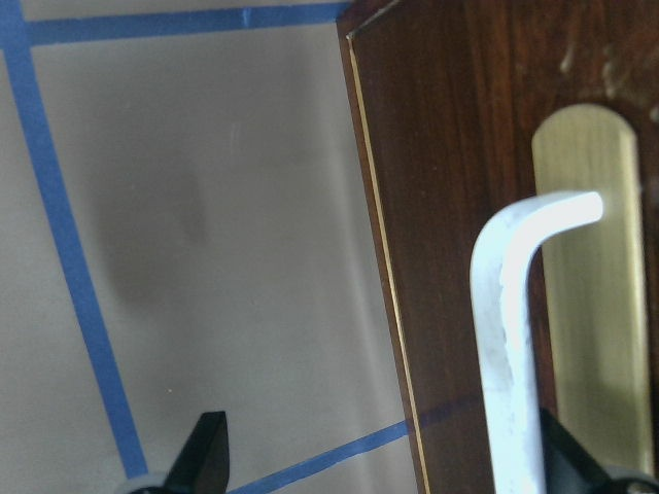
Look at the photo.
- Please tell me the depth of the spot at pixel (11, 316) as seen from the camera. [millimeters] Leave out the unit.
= 210
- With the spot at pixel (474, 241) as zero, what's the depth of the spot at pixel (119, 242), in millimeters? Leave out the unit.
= 37
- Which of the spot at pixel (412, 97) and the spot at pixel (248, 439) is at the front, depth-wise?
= spot at pixel (412, 97)
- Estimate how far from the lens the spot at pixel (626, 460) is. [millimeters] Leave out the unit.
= 134
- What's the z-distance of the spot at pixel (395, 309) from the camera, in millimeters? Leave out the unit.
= 266
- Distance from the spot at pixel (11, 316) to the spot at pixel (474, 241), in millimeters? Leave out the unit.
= 201
